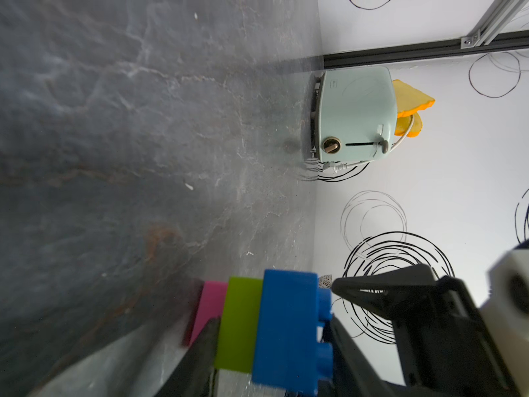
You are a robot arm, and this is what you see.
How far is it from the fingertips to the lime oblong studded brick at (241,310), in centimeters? roughly 2.0 centimeters
